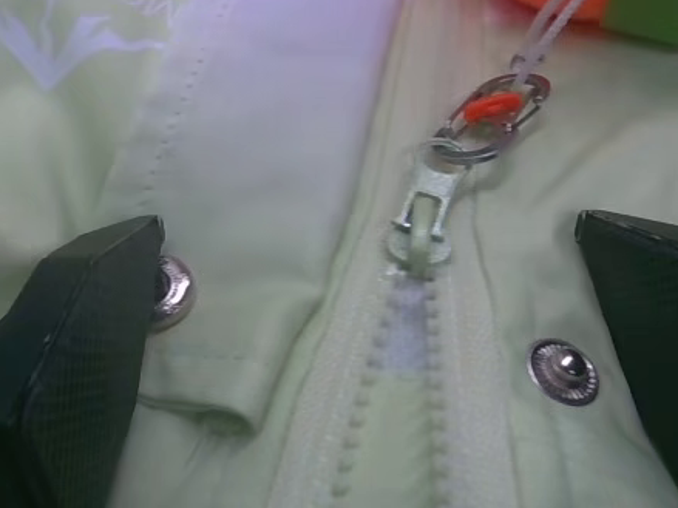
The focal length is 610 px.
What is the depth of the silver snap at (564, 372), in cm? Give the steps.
True span ≈ 1.1 cm
Opposite edges: (529, 355), (598, 389)
Span in the image = √((598 − 529)² + (389 − 355)²) = 77 px
Distance from the camera = focal length × true span / span in the image = 610 × 1.1 / 77 = 8.7 cm
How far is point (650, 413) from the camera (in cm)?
8.2
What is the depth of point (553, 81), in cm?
12.1
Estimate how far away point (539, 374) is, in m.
0.088
